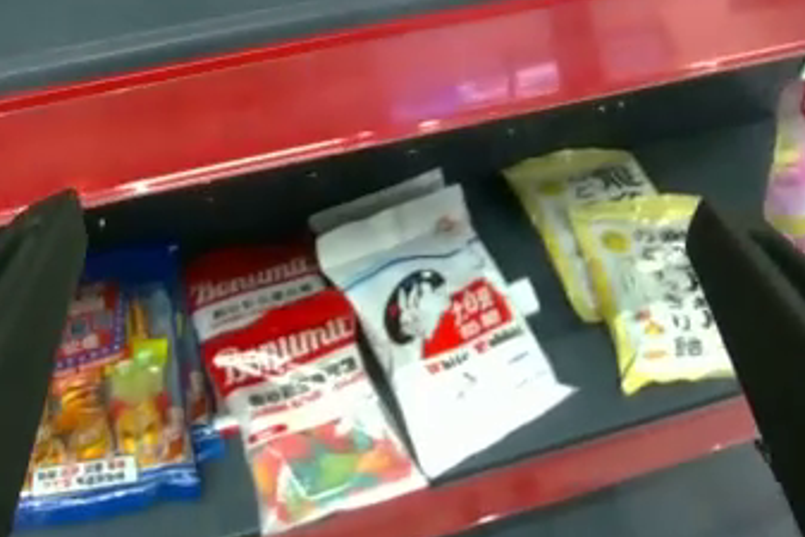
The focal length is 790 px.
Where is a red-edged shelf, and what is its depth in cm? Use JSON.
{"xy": [285, 77], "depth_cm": 25.7}
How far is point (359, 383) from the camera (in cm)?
60.8
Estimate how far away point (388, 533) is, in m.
0.60
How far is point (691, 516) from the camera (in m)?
0.98
